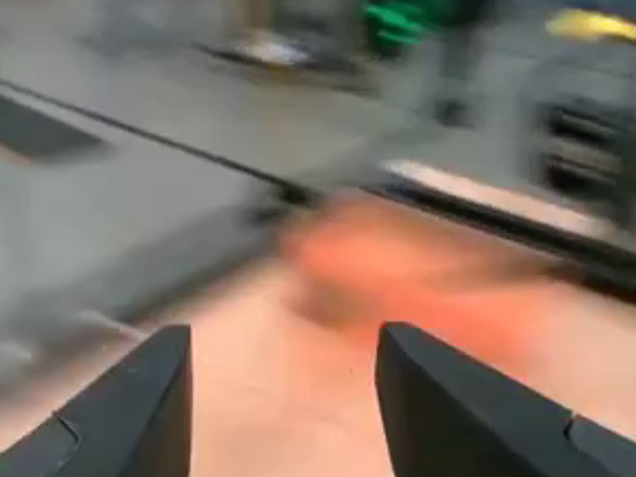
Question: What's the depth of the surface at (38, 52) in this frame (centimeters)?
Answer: Roughly 443.8 cm.

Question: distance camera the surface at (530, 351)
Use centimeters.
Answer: Roughly 59.5 cm.

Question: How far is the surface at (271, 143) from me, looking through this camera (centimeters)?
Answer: Roughly 349.3 cm.

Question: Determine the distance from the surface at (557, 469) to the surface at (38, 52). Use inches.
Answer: Roughly 192.8 in.

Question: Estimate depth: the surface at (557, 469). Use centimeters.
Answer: Roughly 6.7 cm.

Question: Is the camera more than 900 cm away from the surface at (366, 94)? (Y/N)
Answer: N.

